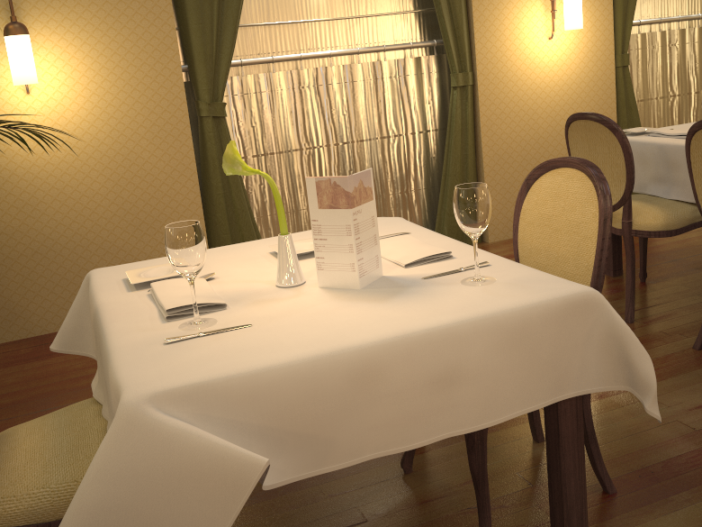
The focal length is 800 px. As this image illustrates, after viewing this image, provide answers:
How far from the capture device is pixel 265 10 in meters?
4.69

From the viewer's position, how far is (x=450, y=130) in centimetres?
510

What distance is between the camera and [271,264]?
224cm

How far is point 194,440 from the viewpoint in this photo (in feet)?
4.57

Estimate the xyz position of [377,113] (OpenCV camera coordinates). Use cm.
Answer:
(17, -95, 503)

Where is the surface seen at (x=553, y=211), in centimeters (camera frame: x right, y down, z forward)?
(59, -15, 230)

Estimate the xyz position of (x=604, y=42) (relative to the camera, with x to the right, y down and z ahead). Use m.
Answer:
(1.72, -1.49, 5.31)

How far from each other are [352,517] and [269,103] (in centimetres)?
300

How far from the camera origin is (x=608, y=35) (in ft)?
17.4

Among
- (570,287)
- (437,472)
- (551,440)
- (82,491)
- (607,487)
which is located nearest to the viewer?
(82,491)

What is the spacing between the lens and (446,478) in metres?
2.49

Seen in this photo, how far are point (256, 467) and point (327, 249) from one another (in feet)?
2.19

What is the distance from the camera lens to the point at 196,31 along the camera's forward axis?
4376mm

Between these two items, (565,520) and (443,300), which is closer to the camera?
(443,300)

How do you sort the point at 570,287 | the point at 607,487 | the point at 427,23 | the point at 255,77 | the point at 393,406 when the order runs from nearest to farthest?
the point at 393,406 < the point at 570,287 < the point at 607,487 < the point at 255,77 < the point at 427,23

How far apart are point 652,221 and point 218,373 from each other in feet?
8.56

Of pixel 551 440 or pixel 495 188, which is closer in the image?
pixel 551 440

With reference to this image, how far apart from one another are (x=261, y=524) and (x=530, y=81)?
371cm

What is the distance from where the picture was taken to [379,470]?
8.48ft

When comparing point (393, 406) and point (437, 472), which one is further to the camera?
point (437, 472)

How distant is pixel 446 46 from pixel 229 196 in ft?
5.48

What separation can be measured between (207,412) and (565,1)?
4.17 metres

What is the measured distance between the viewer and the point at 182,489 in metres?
1.40
